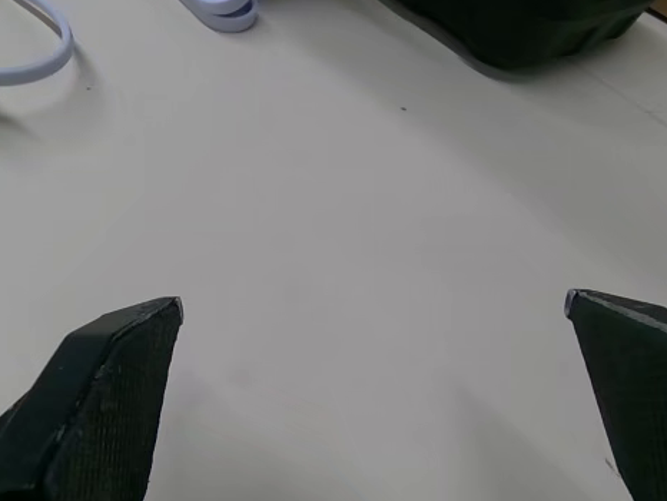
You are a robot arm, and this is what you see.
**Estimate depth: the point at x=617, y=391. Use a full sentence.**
The camera sees the point at x=617, y=391 at a depth of 86 mm.

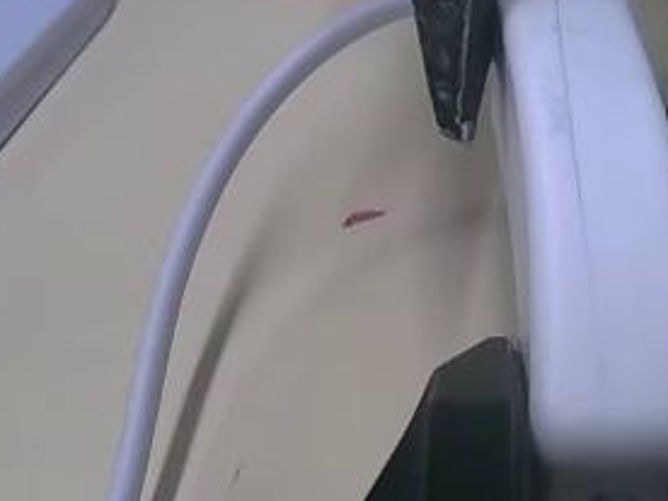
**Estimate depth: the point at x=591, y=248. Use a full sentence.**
The camera sees the point at x=591, y=248 at a depth of 77 mm.

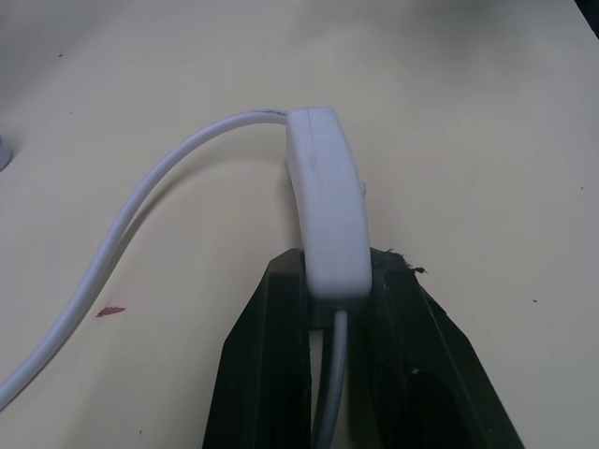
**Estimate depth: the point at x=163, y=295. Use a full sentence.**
The camera sees the point at x=163, y=295 at a depth of 104 mm.

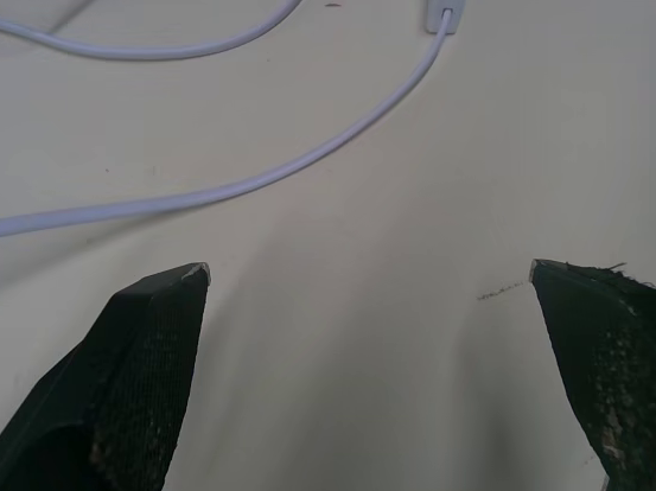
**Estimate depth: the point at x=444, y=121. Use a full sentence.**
The camera sees the point at x=444, y=121 at a depth of 177 mm.

